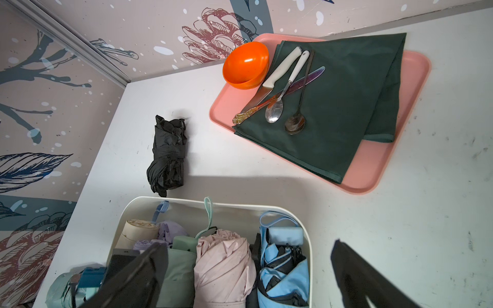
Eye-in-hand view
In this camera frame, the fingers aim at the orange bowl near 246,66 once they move up.
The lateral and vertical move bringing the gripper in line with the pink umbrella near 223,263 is 3.1cm left and 12.7cm down.
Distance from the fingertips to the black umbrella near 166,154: 36.2cm.
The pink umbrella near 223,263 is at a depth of 21.8cm.
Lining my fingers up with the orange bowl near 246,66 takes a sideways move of 0.4cm left.
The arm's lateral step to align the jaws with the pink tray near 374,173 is 20.2cm right.
